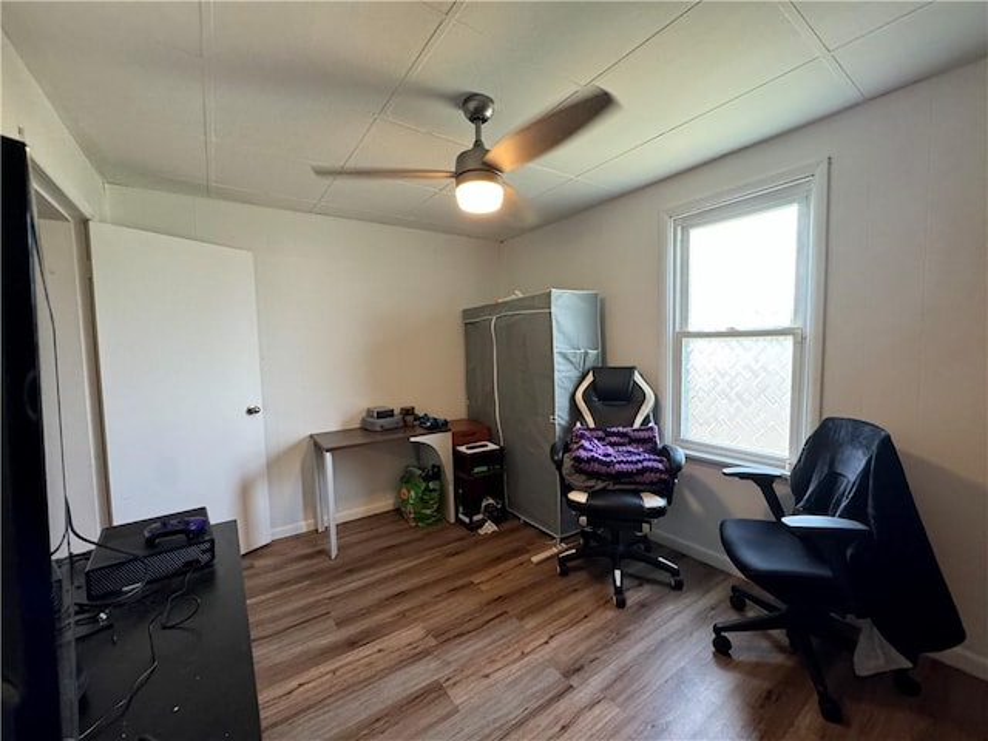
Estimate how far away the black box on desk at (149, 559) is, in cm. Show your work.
Opposite edges: (84, 572), (214, 539)
True size ≈ 39.1 cm
Size in the image = √((214 − 84)² + (572 − 539)²) = 134 px
Focal length ≈ 410 px
Depth = focal length × true size ÷ size in the image = 410 × 39.1 ÷ 134 = 119.6 cm
